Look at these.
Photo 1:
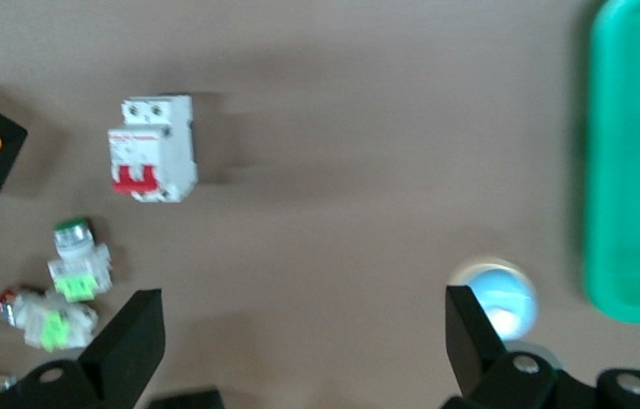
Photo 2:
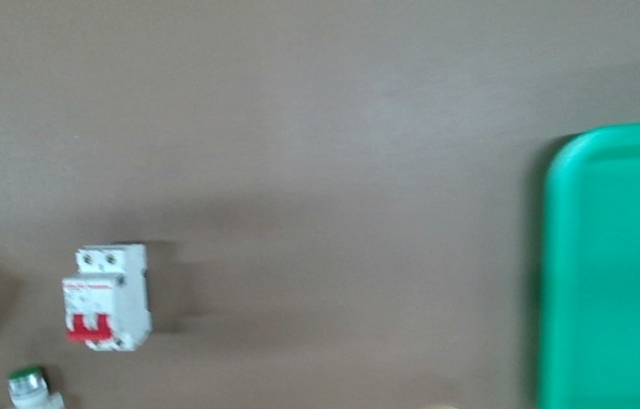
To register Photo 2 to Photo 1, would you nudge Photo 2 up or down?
Up
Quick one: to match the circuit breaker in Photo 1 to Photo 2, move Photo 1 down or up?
Down
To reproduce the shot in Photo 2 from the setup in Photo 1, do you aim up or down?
Up
